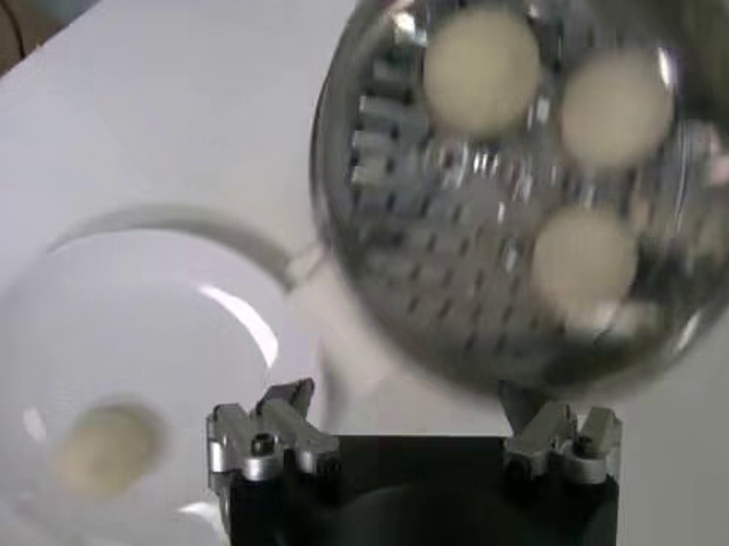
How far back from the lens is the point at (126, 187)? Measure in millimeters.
Approximately 447 mm.
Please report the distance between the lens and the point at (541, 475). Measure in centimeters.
14.7 cm.
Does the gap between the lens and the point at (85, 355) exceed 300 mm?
Yes
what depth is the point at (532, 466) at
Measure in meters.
About 0.144 m.
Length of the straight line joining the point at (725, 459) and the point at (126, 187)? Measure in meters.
Approximately 0.748 m.
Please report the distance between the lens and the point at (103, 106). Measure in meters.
Maybe 0.434 m.
